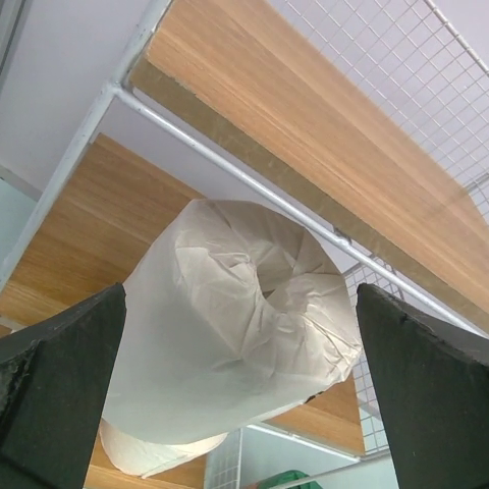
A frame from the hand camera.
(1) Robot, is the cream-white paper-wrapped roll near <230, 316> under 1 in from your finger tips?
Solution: yes
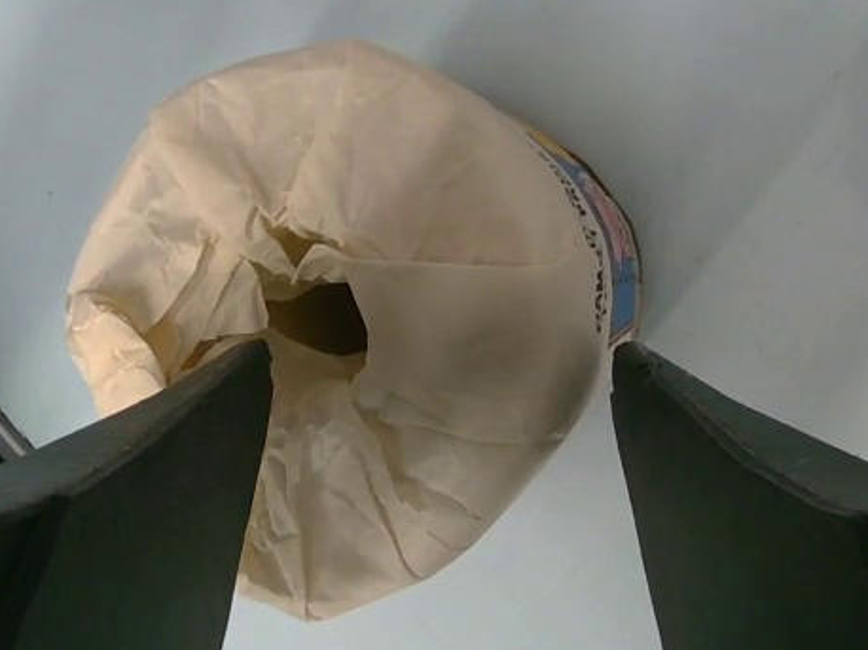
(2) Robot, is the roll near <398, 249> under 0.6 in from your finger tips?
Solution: no
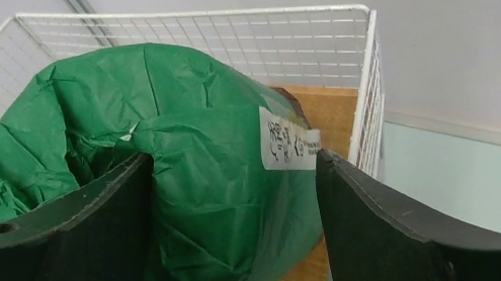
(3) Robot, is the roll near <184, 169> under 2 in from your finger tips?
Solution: yes
